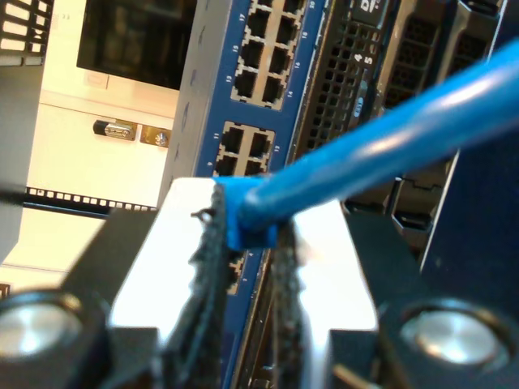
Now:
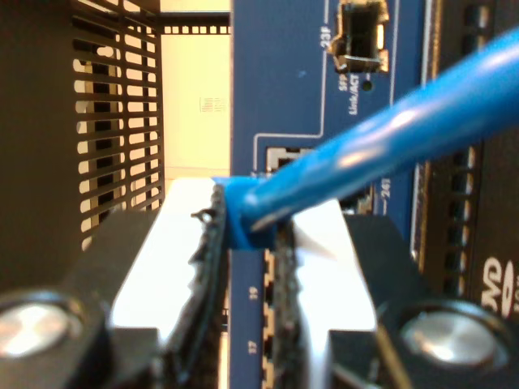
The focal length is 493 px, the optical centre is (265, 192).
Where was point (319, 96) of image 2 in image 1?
out of view
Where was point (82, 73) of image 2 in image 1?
out of view
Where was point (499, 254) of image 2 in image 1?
out of view
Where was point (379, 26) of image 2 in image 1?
out of view
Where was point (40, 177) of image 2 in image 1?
out of view
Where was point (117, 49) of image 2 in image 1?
out of view
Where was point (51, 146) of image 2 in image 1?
out of view
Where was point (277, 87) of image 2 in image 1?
out of view
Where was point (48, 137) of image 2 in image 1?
out of view
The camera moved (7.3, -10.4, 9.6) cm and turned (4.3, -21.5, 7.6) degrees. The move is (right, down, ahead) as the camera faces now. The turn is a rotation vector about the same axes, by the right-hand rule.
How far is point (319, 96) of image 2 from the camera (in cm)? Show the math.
Match in image 1: out of view, so can't triangulate
Estimated depth: about 12.0 cm
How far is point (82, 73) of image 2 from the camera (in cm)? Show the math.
Match in image 1: out of view, so can't triangulate
Estimated depth: about 35.4 cm
